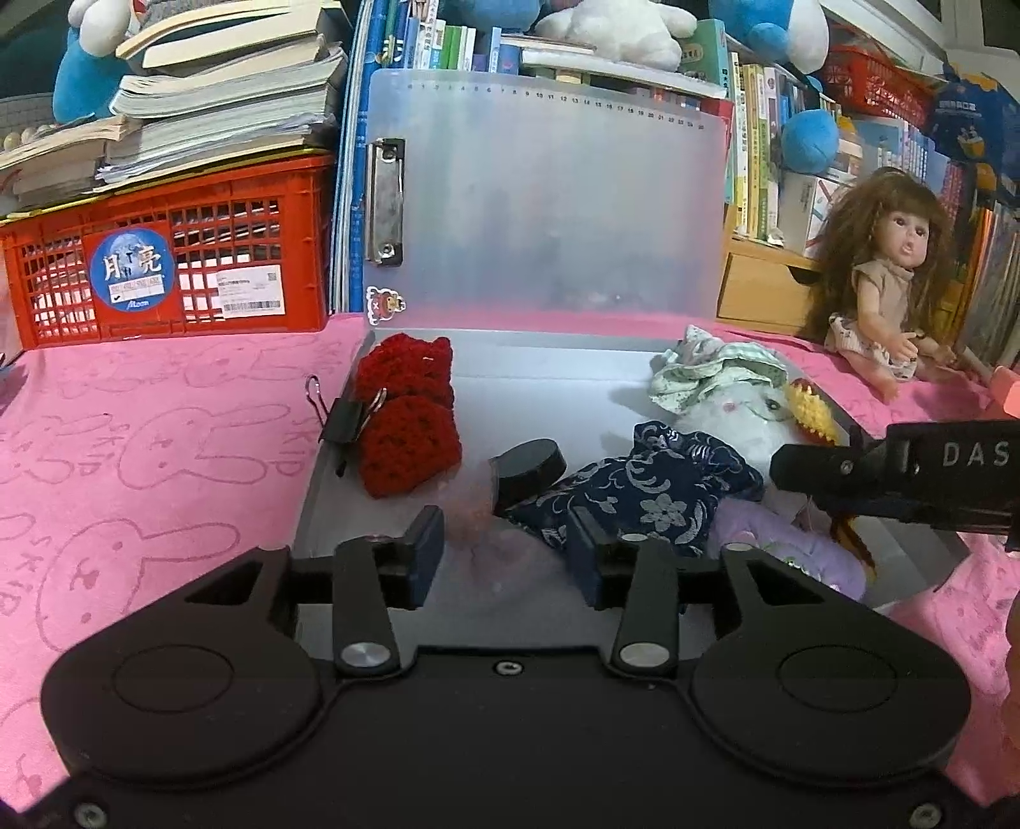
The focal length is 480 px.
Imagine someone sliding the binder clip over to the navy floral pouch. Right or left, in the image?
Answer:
Right
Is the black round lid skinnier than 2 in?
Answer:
Yes
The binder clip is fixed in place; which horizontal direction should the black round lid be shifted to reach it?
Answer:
Left
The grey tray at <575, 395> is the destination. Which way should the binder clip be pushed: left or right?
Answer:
Right
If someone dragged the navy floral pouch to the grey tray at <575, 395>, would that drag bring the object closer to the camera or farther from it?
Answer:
Farther
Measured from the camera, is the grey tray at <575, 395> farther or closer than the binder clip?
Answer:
Farther
